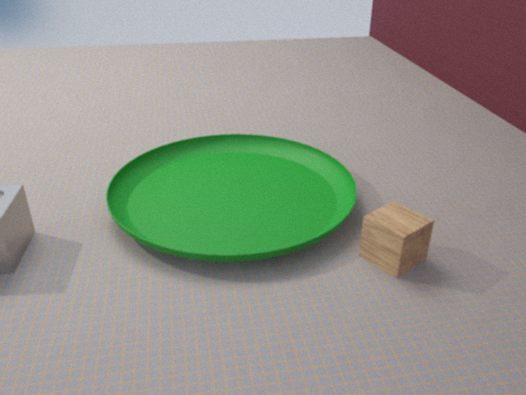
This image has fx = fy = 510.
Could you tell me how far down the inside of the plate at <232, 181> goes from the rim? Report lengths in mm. roughly 18 millimetres
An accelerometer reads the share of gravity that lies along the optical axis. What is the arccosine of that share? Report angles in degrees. roughly 60°
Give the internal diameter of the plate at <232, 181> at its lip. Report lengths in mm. roughly 273 millimetres
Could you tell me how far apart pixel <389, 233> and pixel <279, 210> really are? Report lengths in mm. roughly 141 millimetres
